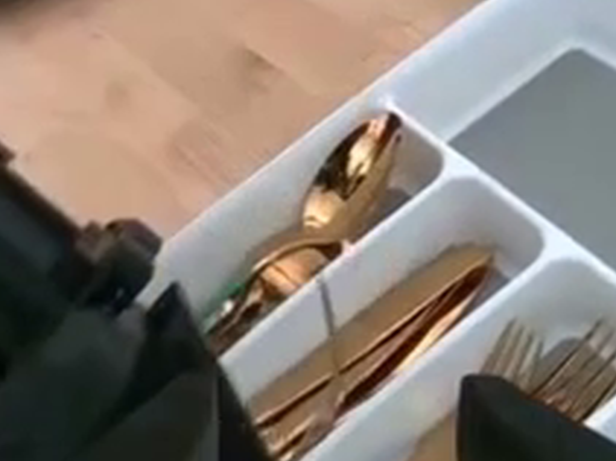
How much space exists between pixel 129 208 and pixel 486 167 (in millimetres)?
188

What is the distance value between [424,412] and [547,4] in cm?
21.5

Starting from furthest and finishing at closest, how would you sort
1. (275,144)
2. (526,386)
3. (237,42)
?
(237,42) > (275,144) > (526,386)

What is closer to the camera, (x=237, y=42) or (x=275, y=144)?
(x=275, y=144)

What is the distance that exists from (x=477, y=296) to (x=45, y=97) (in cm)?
31.3

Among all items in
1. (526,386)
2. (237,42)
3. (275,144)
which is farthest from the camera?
(237,42)

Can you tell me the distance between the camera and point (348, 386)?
39.8 centimetres

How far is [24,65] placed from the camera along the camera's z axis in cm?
60.6

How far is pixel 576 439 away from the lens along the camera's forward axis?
0.09 meters

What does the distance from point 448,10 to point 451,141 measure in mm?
98

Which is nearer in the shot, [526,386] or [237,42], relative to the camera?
[526,386]

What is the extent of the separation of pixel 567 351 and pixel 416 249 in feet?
0.25

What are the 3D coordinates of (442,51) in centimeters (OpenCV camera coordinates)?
(6.1, -8.3, 44.6)

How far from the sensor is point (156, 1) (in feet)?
1.99

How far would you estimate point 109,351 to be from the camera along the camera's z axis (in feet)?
0.72

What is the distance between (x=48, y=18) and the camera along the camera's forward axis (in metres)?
0.63

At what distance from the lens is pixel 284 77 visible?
0.53 m

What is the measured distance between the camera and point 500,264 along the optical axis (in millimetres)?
413

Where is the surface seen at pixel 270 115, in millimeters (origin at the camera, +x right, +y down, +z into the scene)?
(-22, -63, 518)

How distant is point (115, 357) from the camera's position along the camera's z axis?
0.721 ft

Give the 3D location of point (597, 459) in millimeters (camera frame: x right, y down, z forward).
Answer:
(26, 20, 85)

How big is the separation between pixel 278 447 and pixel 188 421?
30.8 cm
